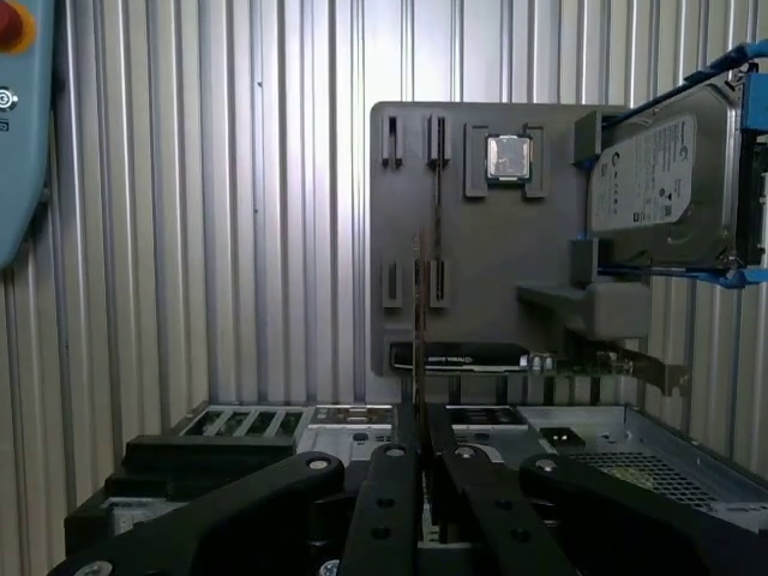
If the image were spun a whole turn in its own plane, would the hard drive lie to the right or left of the square CPU chip seen at (508, 153)?
right
If this photo were printed on clear film and viewed from the back, would the hard drive be on the left or right of the square CPU chip seen at (508, 153)?
left
In a left-right mirrored copy of this photo, which side shows the grey plastic holder plate seen at (508, 234), right or left?
left
